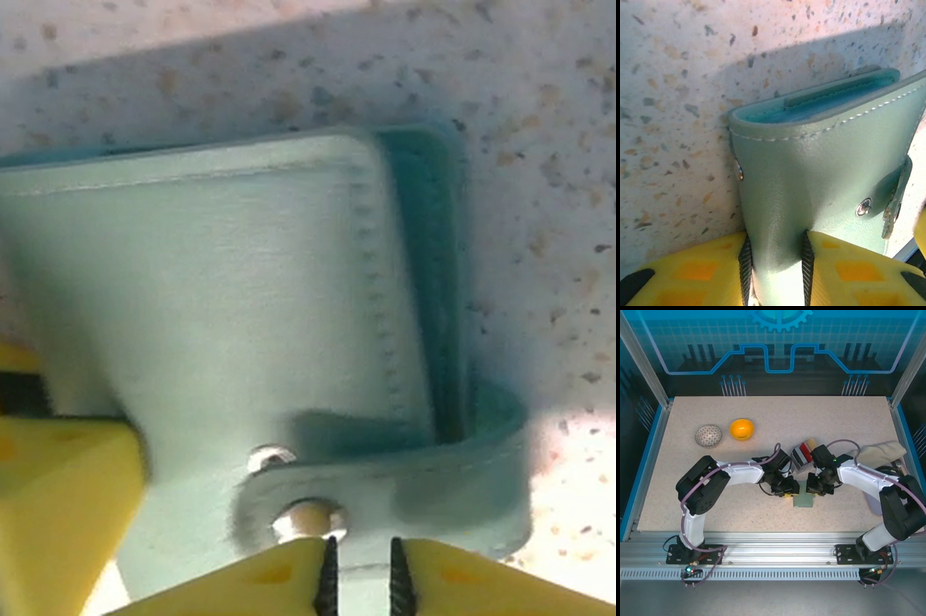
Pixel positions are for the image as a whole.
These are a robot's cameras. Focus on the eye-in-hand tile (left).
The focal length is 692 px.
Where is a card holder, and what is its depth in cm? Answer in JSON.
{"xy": [229, 275], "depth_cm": 10.0}
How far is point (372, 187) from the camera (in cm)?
9.0
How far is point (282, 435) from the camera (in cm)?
11.0
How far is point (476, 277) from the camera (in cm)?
10.5
